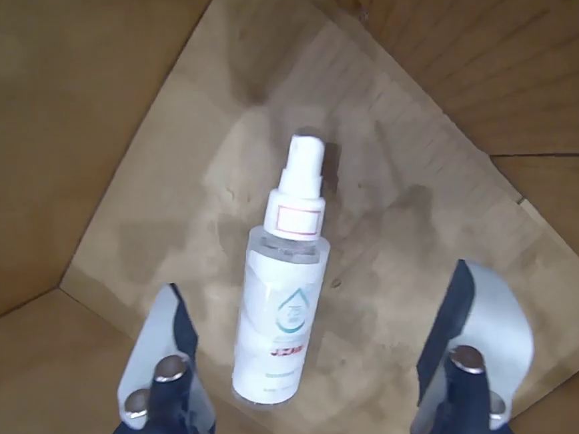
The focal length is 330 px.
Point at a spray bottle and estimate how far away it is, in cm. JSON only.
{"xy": [283, 282], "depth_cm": 13.4}
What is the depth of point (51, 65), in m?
0.10
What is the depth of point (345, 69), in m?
0.14
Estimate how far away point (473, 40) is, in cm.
8.3
